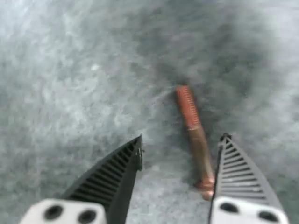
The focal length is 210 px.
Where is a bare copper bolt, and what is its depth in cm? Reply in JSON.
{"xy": [193, 131], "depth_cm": 13.2}
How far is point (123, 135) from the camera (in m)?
0.14
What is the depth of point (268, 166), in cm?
13.7
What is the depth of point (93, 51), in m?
0.14
